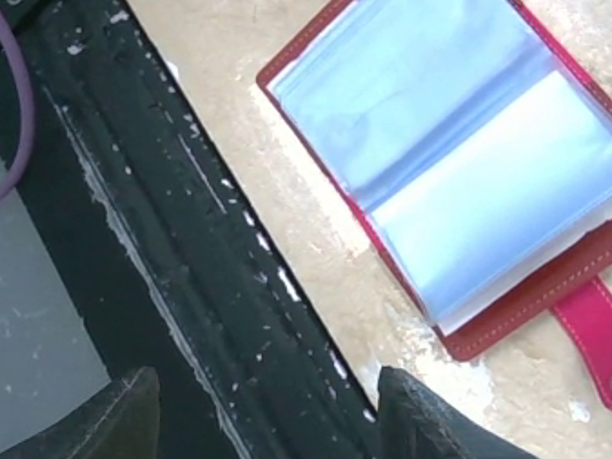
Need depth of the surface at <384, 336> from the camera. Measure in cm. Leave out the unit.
30.6
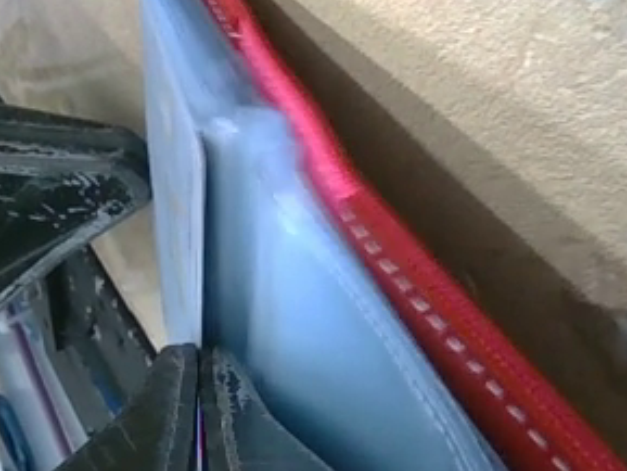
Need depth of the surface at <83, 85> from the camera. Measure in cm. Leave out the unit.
24.9
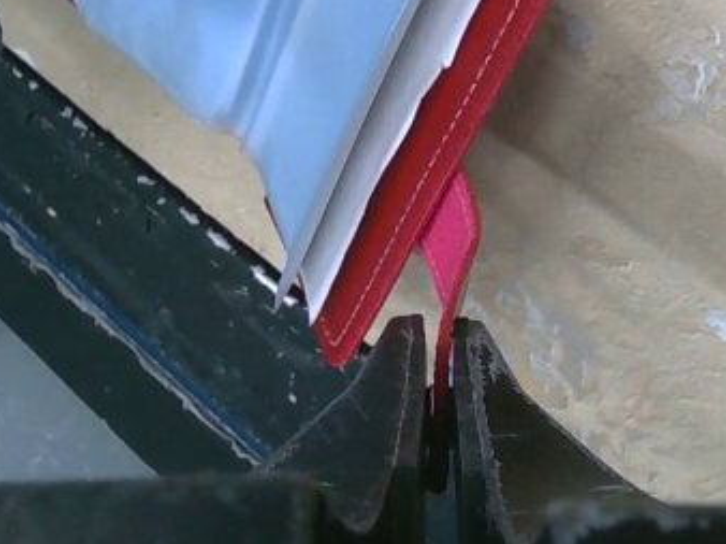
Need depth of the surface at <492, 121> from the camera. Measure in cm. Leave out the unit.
19.1
